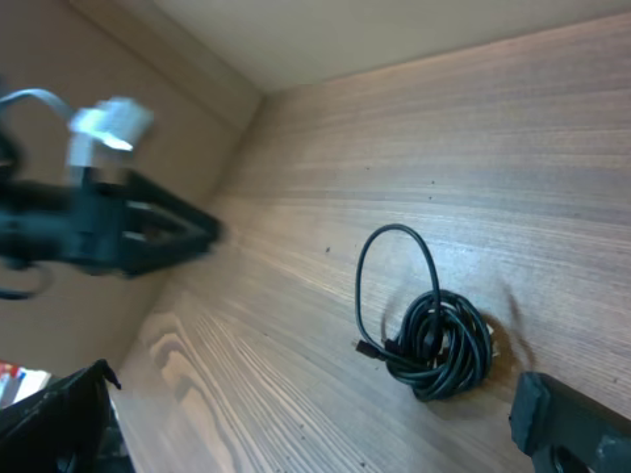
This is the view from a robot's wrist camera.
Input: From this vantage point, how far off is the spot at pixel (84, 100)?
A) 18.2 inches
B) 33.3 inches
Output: B
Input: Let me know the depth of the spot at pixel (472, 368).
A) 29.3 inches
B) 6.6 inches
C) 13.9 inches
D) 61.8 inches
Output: C
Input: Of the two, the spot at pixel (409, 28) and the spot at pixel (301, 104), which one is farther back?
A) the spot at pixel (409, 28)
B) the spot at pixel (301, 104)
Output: B
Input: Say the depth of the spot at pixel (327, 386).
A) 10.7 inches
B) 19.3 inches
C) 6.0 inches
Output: B
